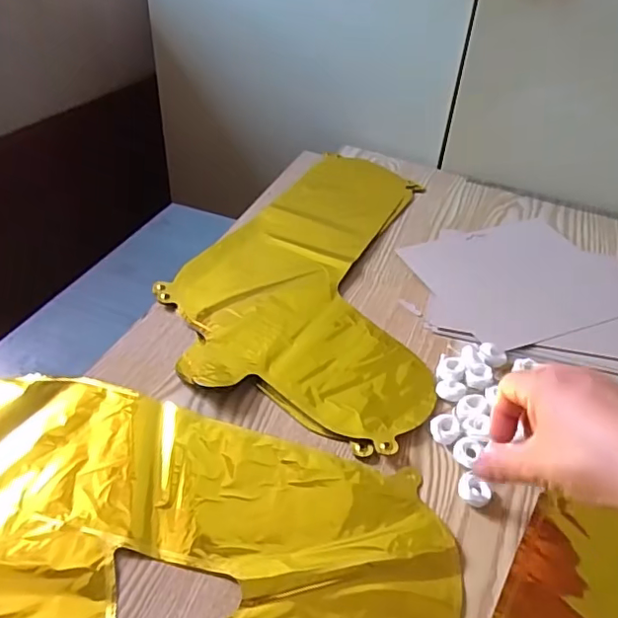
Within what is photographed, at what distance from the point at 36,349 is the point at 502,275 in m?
0.44

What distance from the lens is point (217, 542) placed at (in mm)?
326

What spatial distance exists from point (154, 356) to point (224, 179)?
2.050 ft

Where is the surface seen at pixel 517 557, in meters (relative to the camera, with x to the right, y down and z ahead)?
(0.126, 0.150, 0.332)

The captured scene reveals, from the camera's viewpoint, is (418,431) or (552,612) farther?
(418,431)

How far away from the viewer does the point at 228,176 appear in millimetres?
999

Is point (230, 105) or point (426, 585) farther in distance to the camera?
point (230, 105)

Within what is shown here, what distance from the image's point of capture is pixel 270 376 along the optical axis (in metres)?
0.42

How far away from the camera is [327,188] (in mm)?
670

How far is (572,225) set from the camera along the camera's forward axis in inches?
25.59

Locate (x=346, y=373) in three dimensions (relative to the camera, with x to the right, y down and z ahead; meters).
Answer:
(0.029, 0.051, 0.435)

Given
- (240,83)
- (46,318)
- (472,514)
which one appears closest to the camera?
(472,514)

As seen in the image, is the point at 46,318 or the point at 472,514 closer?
the point at 472,514

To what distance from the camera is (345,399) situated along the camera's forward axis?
41.4 cm

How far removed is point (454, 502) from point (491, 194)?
0.45 m

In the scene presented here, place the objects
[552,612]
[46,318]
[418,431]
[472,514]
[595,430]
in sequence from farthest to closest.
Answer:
[46,318]
[418,431]
[472,514]
[552,612]
[595,430]

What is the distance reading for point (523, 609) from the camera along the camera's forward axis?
310 mm

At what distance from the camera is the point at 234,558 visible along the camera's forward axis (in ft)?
1.05

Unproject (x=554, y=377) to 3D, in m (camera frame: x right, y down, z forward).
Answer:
(0.137, 0.038, 0.308)

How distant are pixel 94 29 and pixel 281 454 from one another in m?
0.90

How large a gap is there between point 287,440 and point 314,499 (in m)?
0.05

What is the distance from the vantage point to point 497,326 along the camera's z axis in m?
0.49

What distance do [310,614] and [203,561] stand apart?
2.64 inches
